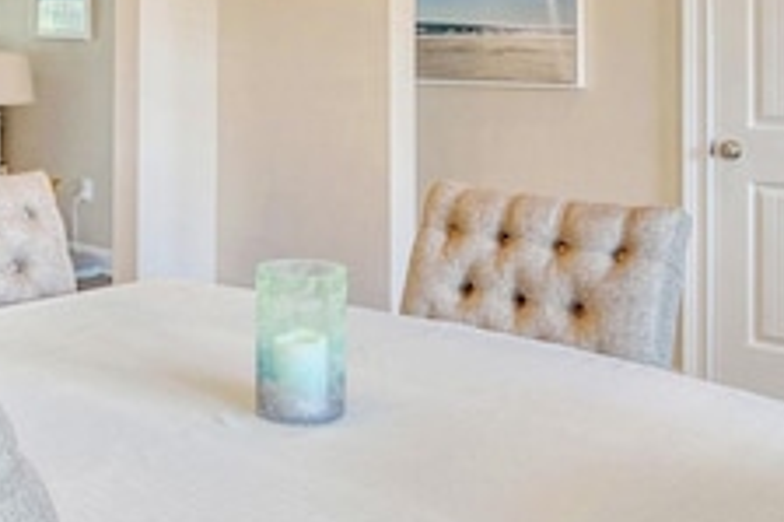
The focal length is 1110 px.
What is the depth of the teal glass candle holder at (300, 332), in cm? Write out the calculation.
Endpoints: (300, 258), (300, 425)
True size ≈ 23.2 cm
Apparent size = 425 − 258 = 167 px
Depth = focal length × true size / apparent size = 1110 × 23.2 / 167 = 154.2 cm
